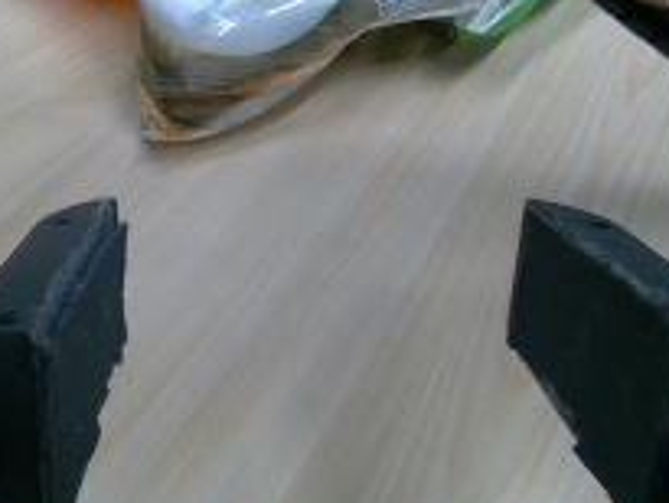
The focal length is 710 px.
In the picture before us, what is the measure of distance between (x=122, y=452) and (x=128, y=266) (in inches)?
2.30

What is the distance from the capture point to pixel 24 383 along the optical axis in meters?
0.067

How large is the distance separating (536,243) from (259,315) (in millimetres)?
114

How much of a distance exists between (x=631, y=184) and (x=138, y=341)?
178mm

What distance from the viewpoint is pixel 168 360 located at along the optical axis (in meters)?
0.191

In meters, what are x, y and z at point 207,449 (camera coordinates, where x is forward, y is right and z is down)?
(0.178, -0.032, 0.049)

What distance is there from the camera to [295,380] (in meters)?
0.193

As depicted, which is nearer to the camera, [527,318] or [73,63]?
[527,318]

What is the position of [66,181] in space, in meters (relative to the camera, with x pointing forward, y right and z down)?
(0.228, -0.090, -0.023)

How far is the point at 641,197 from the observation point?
0.256 metres

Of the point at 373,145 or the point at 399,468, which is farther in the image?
the point at 373,145

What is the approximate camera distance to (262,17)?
25.1 centimetres

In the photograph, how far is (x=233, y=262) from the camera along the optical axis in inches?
8.49

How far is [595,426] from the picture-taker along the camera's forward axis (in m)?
0.091

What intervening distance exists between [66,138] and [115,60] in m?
0.049

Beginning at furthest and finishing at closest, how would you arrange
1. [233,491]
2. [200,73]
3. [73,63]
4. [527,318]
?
[73,63] → [200,73] → [233,491] → [527,318]

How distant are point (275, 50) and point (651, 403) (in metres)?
0.203

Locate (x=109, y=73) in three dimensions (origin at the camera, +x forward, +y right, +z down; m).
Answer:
(0.267, -0.089, -0.070)

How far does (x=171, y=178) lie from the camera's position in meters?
0.235

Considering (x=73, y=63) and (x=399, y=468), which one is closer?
(x=399, y=468)

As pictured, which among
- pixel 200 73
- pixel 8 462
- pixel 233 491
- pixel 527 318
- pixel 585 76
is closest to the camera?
pixel 8 462

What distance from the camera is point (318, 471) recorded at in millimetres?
178

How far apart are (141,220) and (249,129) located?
2.27 inches
